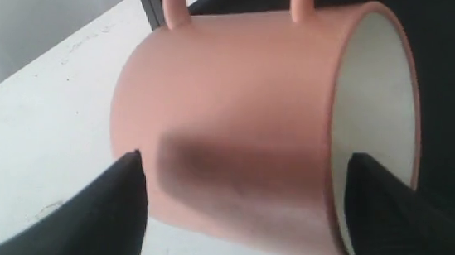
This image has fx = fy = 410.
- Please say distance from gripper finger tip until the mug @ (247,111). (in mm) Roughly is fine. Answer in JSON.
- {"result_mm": 22}
